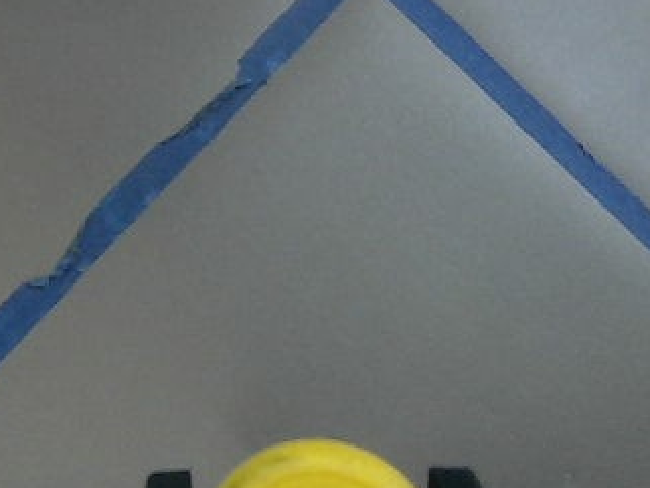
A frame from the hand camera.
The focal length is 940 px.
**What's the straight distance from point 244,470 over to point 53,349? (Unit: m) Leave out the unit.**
0.106

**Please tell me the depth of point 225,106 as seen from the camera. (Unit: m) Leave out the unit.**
0.258

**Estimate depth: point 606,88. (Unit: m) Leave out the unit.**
0.294

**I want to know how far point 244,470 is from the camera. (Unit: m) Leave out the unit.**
0.149

